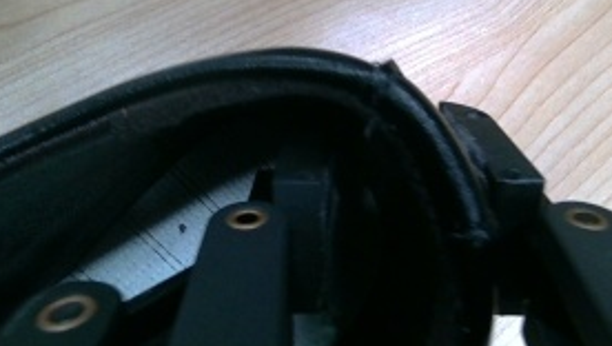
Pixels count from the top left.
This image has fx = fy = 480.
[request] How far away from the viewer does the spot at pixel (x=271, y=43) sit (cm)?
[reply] Measured from the camera, the spot at pixel (x=271, y=43) is 15.7 cm away.
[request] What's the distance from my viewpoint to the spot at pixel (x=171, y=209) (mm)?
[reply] The distance between the lens and the spot at pixel (x=171, y=209) is 138 mm.
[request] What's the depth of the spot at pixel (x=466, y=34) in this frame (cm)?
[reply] From the lens, the spot at pixel (x=466, y=34) is about 16.8 cm away.
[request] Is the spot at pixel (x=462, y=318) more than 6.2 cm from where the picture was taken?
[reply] yes
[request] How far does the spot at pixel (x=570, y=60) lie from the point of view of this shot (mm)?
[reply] The depth of the spot at pixel (x=570, y=60) is 174 mm.
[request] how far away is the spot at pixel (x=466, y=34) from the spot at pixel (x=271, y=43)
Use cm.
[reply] Measured point to point, the spot at pixel (x=271, y=43) and the spot at pixel (x=466, y=34) are 7.1 cm apart.
